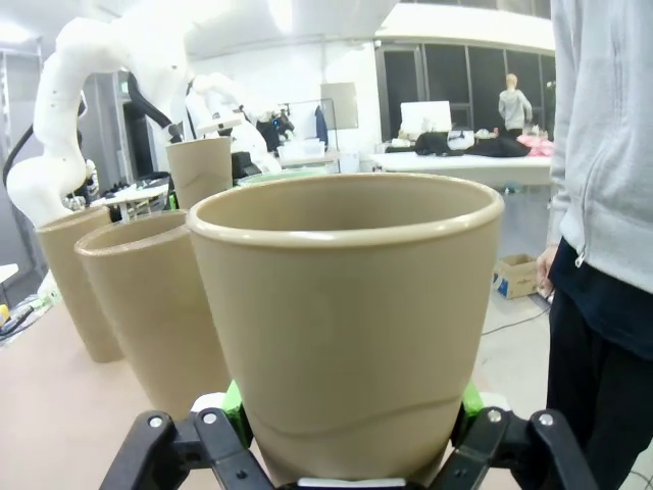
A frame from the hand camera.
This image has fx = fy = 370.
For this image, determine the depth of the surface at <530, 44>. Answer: 515.1 cm or so.
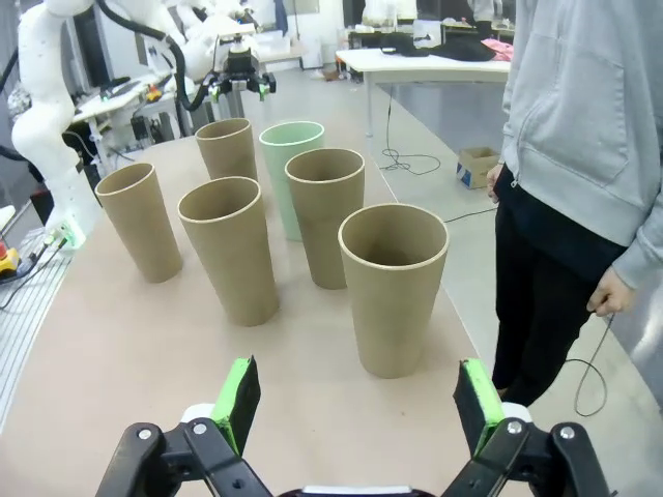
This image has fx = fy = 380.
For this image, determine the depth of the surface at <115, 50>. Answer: 461.4 cm or so.
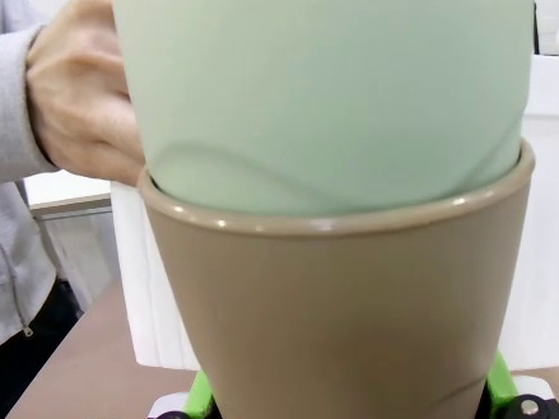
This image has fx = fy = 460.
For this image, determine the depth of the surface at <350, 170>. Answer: 6.6 cm or so.
